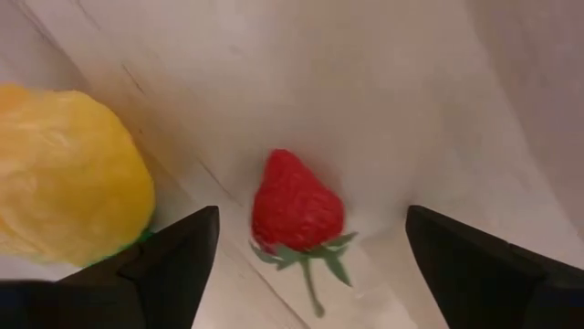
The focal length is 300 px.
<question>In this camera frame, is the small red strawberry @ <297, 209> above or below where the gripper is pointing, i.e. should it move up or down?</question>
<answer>Up.</answer>
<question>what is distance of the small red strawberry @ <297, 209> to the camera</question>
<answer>0.086 metres.</answer>
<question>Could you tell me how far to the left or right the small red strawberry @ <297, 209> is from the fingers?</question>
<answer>Left by 0.008 metres.</answer>
